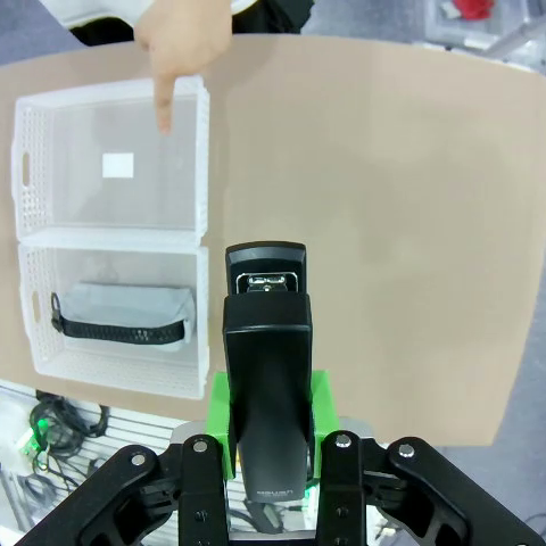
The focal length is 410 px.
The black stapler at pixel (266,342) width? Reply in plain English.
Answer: Somewhere near 2.4cm.
